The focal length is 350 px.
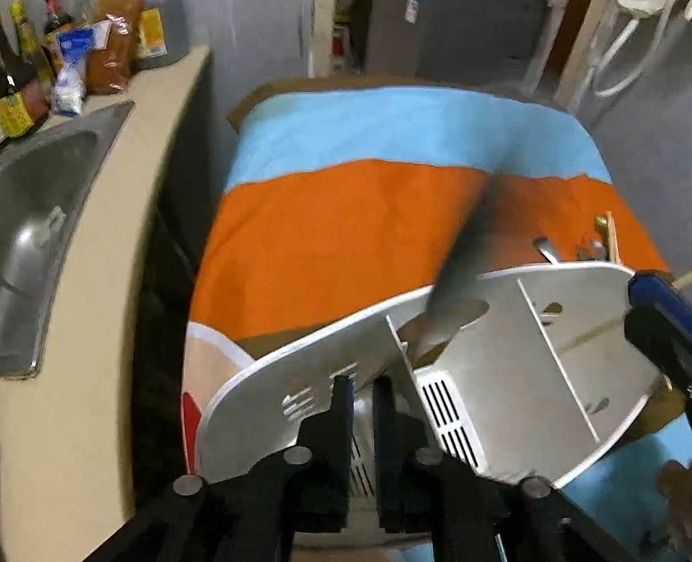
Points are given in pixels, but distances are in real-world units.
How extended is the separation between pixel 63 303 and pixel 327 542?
0.278 metres

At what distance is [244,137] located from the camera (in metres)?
0.344

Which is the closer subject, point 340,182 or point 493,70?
point 340,182

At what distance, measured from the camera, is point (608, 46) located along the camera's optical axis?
1.960 ft

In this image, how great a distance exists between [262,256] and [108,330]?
13.7 cm

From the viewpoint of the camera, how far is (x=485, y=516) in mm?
54

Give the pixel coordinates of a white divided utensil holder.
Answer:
[500,369]

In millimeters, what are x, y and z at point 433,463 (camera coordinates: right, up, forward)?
(20, -42, 72)

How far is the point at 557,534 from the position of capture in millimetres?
46

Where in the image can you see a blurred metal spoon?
(462, 260)

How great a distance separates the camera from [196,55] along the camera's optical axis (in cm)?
51.5

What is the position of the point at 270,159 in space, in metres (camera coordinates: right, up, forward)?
(-0.072, 0.115, 0.315)

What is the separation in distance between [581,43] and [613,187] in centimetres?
64.0

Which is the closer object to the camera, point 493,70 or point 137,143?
point 137,143

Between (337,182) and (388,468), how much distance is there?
0.877 ft

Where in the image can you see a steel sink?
[12,249]

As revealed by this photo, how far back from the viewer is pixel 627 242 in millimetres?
323

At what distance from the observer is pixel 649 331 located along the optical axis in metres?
0.085

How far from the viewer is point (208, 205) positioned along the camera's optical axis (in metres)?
0.909

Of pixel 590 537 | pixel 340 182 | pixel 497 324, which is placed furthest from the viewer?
pixel 340 182
